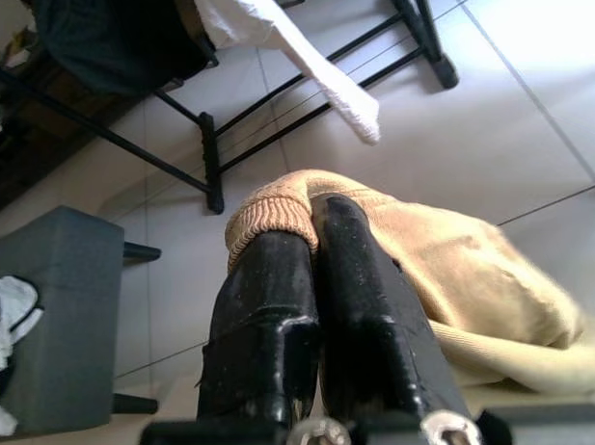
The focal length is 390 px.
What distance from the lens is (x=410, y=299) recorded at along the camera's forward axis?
6.4cm

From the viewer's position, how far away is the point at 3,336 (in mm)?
809

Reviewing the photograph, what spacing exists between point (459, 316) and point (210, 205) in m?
1.010

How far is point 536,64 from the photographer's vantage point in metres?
0.785

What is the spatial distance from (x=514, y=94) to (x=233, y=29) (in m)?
0.577

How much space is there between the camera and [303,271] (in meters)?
0.063

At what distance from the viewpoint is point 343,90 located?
70.8 cm

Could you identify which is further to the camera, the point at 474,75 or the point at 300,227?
the point at 474,75

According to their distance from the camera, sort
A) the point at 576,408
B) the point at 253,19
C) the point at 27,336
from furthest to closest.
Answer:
the point at 27,336 > the point at 253,19 > the point at 576,408

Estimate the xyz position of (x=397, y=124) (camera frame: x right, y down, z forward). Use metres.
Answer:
(0.232, -0.228, 0.897)

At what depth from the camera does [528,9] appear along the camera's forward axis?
0.834 m

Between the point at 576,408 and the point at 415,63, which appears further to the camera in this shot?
the point at 415,63

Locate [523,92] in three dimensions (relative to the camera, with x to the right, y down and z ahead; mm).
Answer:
(455, -262, 778)

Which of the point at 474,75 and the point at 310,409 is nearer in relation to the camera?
the point at 310,409

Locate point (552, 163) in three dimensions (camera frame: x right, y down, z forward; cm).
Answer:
(46.6, -10.9, 70.9)

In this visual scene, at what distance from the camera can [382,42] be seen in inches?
39.22

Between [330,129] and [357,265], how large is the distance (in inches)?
37.87

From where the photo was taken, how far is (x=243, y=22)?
0.572 metres

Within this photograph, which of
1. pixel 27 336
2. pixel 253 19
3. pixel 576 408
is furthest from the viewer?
pixel 27 336

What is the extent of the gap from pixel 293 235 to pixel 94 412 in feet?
3.324

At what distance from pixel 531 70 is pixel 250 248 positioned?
36.27 inches

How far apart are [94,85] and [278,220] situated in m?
0.669

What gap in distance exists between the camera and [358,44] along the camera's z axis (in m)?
1.023
